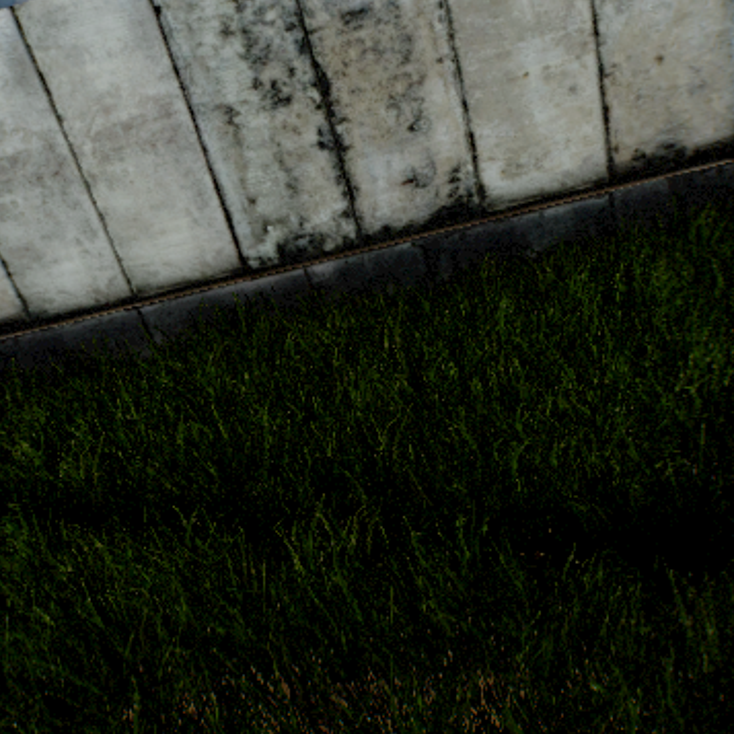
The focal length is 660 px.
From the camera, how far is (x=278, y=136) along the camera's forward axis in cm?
594

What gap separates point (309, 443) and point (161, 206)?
10.0ft

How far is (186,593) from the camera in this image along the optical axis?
3919 mm

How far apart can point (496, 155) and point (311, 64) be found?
1917 mm

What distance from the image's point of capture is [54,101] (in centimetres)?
572

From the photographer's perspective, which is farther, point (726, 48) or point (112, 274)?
point (112, 274)

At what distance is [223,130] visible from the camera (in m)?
5.90

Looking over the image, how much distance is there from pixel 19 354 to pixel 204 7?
4.18 m

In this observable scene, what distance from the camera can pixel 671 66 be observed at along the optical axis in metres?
5.73

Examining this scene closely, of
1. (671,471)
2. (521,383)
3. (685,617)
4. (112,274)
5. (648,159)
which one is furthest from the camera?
(112,274)

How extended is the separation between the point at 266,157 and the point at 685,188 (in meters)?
4.00

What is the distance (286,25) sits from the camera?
5.45 metres

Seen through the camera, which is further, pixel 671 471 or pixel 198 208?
pixel 198 208

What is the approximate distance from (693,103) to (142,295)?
18.5 feet

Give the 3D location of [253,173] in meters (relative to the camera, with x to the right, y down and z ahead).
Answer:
(-1.09, -1.88, 6.12)

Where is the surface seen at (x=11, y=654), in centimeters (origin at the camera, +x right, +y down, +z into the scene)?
(-190, 151, 361)

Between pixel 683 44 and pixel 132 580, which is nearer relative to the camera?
pixel 132 580

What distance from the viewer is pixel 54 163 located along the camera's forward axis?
6.01 meters

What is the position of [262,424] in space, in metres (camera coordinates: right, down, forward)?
(-0.83, 0.42, 5.19)

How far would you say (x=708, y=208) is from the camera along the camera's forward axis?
6263 mm

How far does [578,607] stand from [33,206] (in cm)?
586

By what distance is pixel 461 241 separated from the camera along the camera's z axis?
21.3ft

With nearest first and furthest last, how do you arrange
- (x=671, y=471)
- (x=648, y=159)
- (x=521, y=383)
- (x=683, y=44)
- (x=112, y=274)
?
(x=671, y=471), (x=521, y=383), (x=683, y=44), (x=648, y=159), (x=112, y=274)
